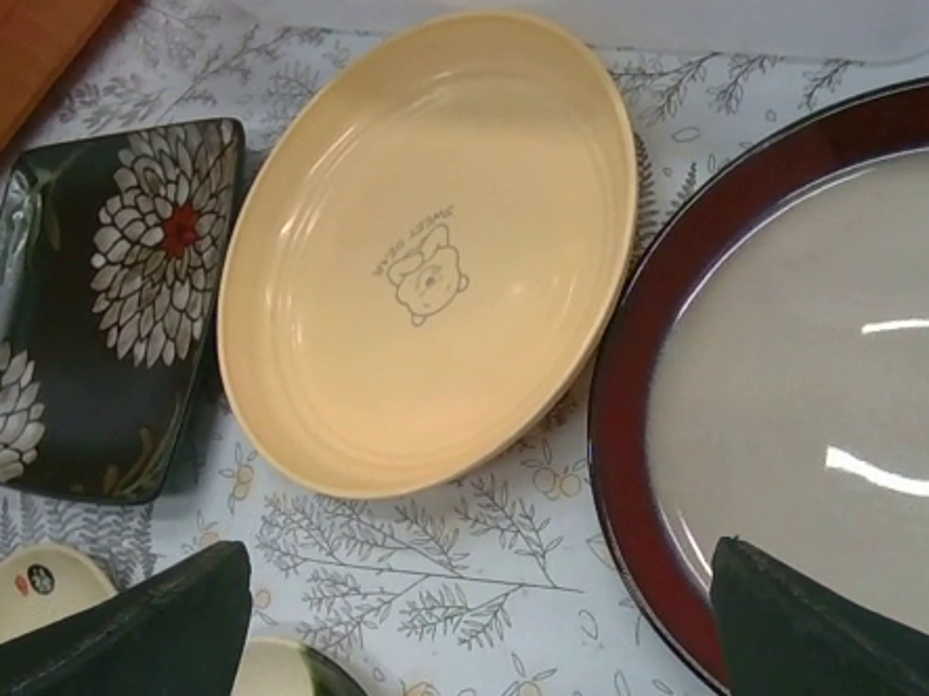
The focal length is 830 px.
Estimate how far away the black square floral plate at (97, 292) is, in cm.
42.7
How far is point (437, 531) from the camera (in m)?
0.321
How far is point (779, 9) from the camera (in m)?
0.253
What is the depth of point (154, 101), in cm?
46.6
